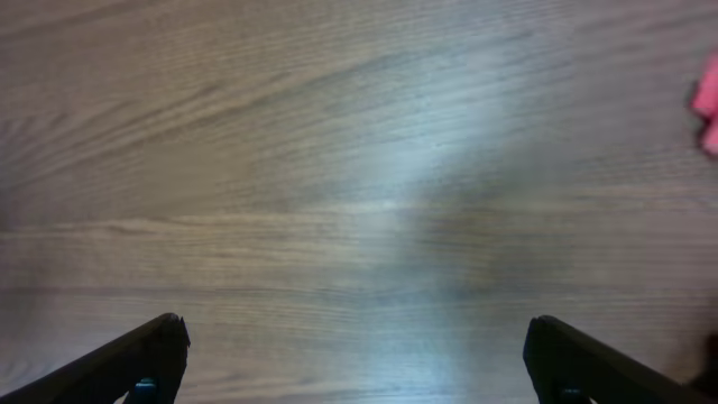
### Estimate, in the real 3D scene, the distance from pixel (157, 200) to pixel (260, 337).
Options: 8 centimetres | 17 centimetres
17 centimetres

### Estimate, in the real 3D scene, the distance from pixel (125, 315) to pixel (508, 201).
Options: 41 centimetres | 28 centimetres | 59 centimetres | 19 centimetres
41 centimetres

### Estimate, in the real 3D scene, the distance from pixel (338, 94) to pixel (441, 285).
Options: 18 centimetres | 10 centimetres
18 centimetres

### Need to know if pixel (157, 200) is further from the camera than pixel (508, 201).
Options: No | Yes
Yes

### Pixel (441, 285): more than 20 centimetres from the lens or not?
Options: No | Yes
Yes

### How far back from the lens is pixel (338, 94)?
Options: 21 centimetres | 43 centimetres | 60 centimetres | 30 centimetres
30 centimetres

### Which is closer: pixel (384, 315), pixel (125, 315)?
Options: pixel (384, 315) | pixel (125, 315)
pixel (384, 315)

